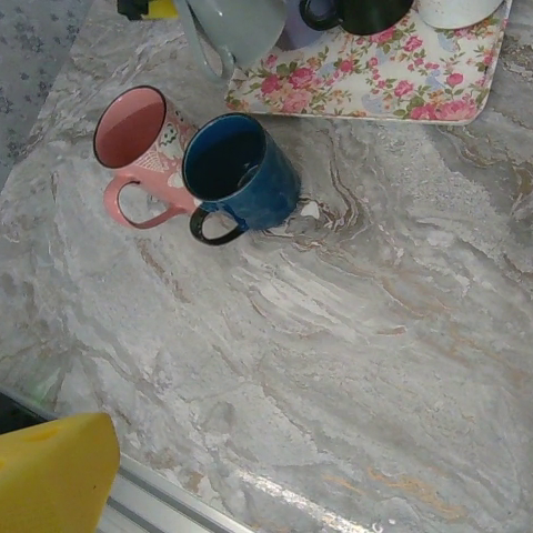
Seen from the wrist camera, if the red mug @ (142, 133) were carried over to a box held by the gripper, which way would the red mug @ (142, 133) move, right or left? Right.
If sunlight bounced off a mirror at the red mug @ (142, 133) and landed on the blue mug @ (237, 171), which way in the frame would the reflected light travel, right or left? Right.
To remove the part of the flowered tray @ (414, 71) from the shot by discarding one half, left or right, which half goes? Right.
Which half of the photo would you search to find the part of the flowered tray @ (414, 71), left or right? Right.
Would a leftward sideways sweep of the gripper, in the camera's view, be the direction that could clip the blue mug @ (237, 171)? Yes.
